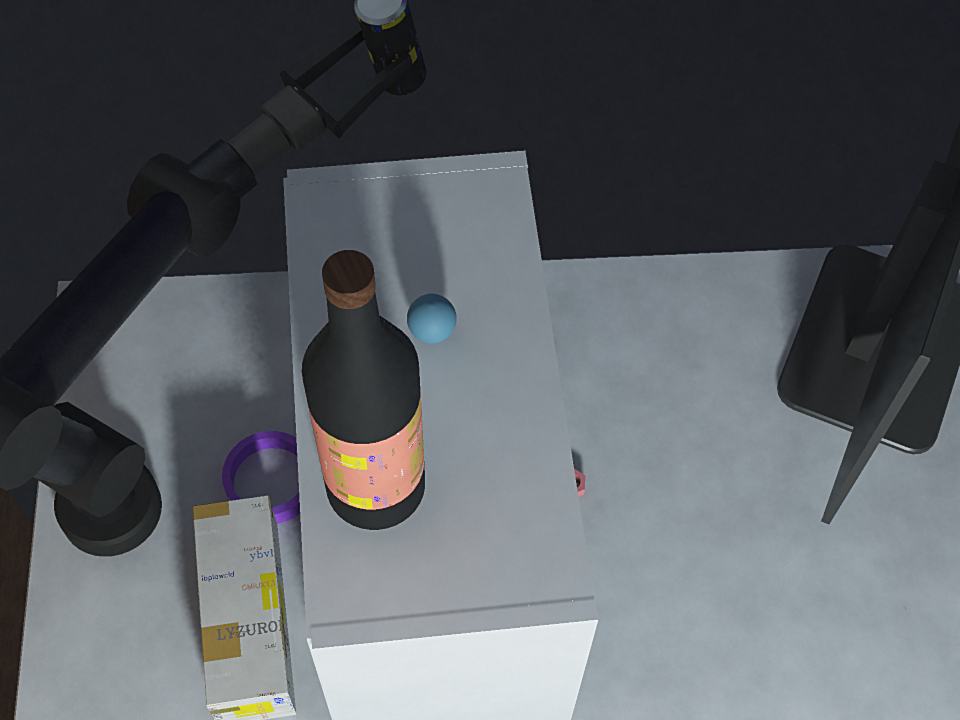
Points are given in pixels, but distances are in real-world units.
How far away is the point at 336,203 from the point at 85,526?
0.421 metres

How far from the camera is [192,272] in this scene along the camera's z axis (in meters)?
2.365

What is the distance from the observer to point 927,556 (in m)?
1.374

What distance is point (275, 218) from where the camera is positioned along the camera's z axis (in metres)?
2.421

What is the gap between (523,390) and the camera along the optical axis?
1.102m

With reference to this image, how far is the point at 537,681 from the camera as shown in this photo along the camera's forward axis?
1138 millimetres

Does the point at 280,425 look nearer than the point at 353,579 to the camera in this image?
No

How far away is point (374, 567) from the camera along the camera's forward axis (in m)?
1.029

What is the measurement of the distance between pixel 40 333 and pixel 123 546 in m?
0.277

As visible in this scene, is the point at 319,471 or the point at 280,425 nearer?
the point at 319,471

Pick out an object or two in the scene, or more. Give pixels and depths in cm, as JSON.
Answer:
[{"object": "bottle", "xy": [364, 402], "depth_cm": 87.2}, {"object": "can", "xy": [391, 40], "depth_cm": 139.3}]

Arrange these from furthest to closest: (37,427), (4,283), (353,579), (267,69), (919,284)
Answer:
1. (267,69)
2. (4,283)
3. (919,284)
4. (37,427)
5. (353,579)

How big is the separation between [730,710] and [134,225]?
0.719 m

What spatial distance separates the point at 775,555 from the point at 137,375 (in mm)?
682

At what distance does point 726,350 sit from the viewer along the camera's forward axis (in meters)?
1.484

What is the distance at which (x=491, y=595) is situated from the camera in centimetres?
102.0

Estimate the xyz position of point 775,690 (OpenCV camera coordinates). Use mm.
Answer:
(278, 311, 1307)

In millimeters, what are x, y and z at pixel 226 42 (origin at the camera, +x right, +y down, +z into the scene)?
(-477, -597, 2613)
